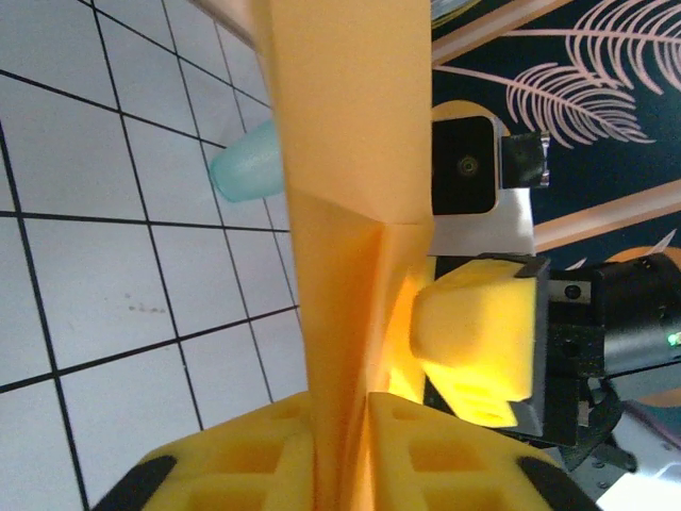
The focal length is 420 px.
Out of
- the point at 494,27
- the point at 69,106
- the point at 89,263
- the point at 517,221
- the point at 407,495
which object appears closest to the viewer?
the point at 407,495

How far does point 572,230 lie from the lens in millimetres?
641

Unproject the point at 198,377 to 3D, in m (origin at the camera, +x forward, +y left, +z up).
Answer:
(0.347, 0.116, -0.099)

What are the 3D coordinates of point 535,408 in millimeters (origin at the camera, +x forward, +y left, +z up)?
(111, -52, -40)

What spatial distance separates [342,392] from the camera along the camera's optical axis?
0.268 feet

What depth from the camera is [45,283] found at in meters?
0.257

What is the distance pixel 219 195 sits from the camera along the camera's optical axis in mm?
451

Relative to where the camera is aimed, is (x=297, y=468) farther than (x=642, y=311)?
No

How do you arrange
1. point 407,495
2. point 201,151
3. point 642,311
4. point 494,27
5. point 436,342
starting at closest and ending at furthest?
point 407,495, point 436,342, point 642,311, point 201,151, point 494,27

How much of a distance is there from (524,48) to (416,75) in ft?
2.288

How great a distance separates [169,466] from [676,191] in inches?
29.22

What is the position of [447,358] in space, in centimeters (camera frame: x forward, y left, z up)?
(10.5, -2.7, -2.5)

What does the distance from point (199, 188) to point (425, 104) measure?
361 mm

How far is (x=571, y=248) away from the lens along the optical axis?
0.641 meters

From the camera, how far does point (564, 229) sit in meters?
0.645

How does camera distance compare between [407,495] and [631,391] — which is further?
[631,391]

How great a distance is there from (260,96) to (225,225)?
0.268m

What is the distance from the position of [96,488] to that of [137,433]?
0.130 feet

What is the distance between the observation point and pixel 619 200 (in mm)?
617

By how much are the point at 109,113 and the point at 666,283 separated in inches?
15.74

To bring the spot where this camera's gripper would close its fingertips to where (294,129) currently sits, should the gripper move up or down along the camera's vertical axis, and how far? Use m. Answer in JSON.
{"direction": "up", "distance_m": 0.056}

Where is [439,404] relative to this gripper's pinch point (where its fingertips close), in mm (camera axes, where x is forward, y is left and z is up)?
(69, -38, -22)

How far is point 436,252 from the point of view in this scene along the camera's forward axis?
0.182 meters

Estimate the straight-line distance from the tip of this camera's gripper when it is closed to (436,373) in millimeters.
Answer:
30

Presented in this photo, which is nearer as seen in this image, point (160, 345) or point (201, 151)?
point (160, 345)

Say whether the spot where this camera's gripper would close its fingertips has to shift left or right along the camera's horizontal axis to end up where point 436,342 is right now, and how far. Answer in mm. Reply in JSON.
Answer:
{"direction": "right", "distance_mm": 23}

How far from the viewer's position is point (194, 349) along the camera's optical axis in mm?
351
